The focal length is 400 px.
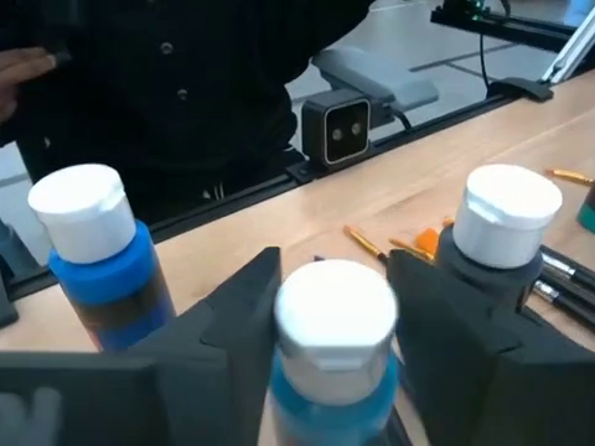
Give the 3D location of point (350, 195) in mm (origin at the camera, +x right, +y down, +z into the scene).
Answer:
(38, -20, 290)

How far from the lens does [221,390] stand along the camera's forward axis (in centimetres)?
5.5

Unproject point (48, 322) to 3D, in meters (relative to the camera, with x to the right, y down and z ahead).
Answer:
(-0.128, 0.051, 0.208)

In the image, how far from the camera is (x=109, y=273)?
0.132 meters

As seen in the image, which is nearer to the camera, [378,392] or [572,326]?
[378,392]

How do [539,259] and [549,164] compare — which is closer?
[539,259]

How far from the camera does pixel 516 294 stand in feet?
0.415

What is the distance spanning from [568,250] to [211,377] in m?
0.256

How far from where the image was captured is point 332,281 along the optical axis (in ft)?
0.298

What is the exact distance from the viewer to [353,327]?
0.082 m

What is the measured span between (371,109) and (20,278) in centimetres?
25.9

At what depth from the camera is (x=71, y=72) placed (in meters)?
0.508

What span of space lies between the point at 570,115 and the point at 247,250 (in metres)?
0.348

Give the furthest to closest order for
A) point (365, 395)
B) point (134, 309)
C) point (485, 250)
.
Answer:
point (134, 309) > point (485, 250) > point (365, 395)

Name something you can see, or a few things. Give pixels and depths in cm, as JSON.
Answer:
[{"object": "white-capped blue bottle", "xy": [335, 335], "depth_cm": 8.1}]

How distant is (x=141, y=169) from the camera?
0.605 metres

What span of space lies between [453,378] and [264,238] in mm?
192

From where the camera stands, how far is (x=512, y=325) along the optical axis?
6.6 centimetres
